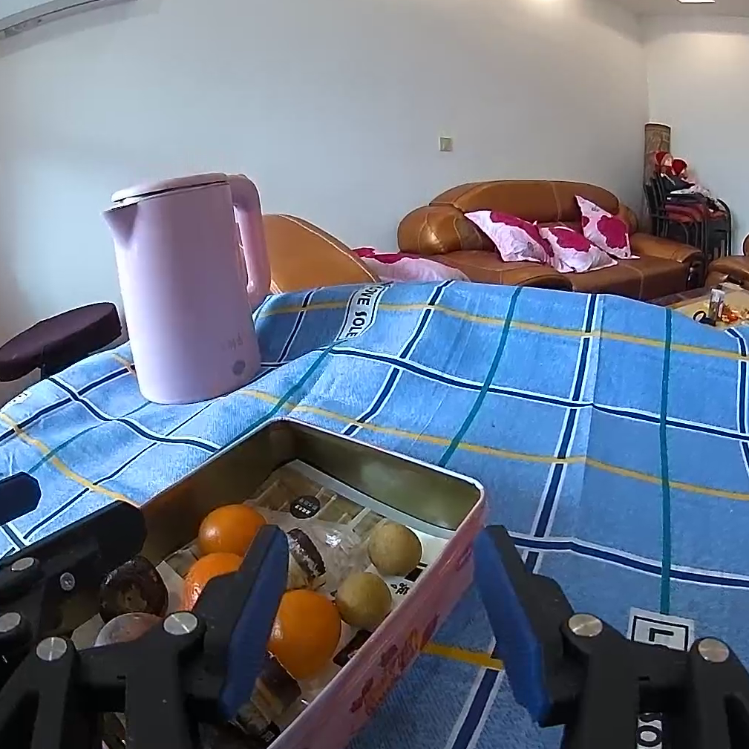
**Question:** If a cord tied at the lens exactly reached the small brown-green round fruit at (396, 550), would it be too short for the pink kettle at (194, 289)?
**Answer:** Yes

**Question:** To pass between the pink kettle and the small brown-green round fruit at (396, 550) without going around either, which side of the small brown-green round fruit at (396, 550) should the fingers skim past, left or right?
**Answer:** Left

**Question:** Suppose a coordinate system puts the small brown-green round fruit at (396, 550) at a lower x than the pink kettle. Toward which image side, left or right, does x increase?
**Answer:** Left

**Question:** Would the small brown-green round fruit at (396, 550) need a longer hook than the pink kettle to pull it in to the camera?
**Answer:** No

